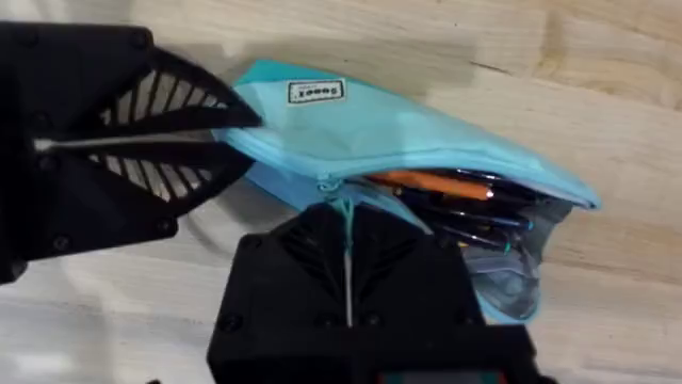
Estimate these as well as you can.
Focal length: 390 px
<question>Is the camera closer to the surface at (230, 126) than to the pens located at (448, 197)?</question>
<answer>Yep.</answer>
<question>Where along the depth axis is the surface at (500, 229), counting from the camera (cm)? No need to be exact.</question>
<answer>Along the camera's viewing axis, the surface at (500, 229) is 26 centimeters out.</answer>
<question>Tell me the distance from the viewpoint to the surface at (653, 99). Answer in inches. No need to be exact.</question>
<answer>From where the picture was taken, the surface at (653, 99) is about 12 inches away.</answer>
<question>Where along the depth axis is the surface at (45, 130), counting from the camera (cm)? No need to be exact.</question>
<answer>The surface at (45, 130) is at a depth of 14 centimeters.</answer>
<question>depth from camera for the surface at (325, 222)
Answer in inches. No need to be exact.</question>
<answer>Seen from the camera, the surface at (325, 222) lies at a depth of 7 inches.</answer>
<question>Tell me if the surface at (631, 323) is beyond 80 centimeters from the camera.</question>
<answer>Nope.</answer>
